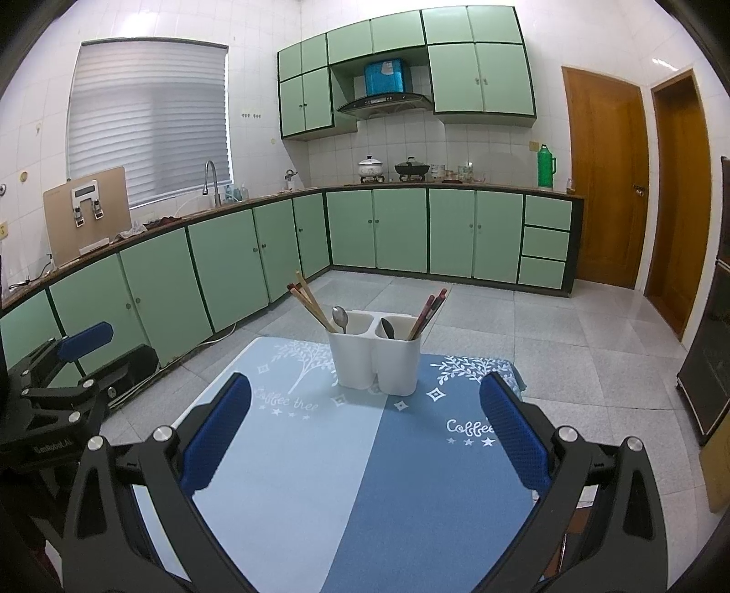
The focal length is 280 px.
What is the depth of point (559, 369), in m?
1.133
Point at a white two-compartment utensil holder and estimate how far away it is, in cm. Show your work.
Pixel: (363, 355)
Edges: (330, 347), (419, 357)
Apparent span = sqrt((419 - 330)**2 + (357 - 347)**2) = 90 px
True span ~ 14.3 cm
Distance = focal length * true span / apparent span = 280 * 14.3 / 90 = 44.5 cm
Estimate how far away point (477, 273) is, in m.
2.075
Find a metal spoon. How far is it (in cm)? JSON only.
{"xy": [338, 314], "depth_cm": 48.0}
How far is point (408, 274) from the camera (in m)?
2.366
